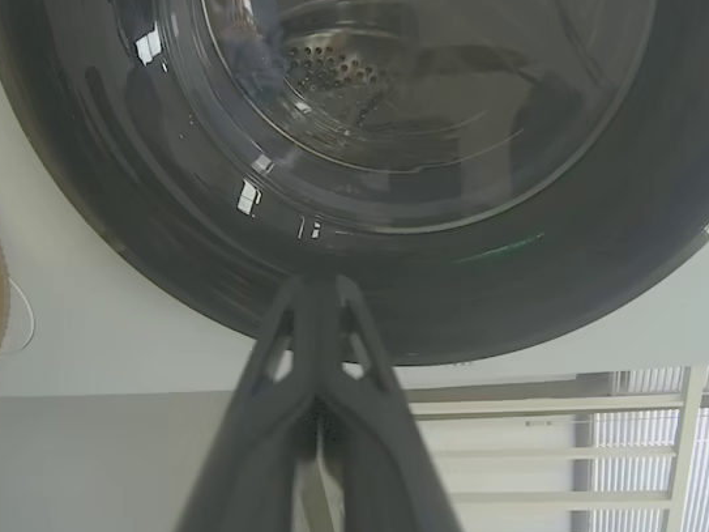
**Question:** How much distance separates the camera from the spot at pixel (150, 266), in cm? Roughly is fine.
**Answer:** Depth: 44 centimeters.

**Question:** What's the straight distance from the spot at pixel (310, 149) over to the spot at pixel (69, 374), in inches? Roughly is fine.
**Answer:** Approximately 12 inches.

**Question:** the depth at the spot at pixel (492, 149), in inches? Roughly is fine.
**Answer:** 17 inches, roughly.

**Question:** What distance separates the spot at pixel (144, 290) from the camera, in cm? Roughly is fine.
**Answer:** Close to 51 centimeters.

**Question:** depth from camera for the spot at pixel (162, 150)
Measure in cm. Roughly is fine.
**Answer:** The camera is 42 centimeters from the spot at pixel (162, 150).

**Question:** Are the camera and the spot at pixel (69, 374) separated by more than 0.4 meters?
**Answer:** Yep.

